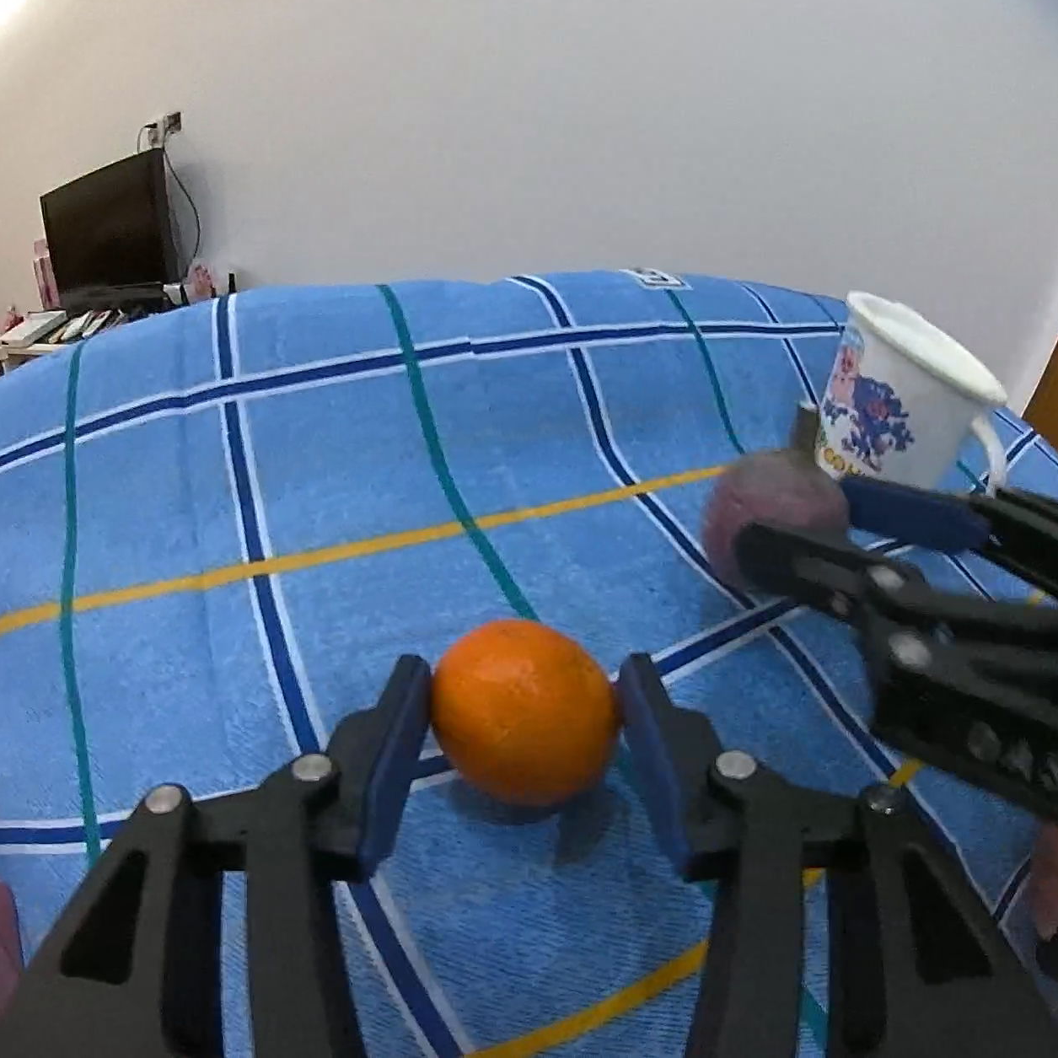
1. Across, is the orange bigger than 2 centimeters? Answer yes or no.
Yes
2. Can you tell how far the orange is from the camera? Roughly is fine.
That's 10 centimeters.
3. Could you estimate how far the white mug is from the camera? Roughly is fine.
About 18 centimeters from the camera.
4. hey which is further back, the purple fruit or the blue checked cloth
That's the blue checked cloth.
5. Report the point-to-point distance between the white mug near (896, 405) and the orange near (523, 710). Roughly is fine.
approx 21 centimeters
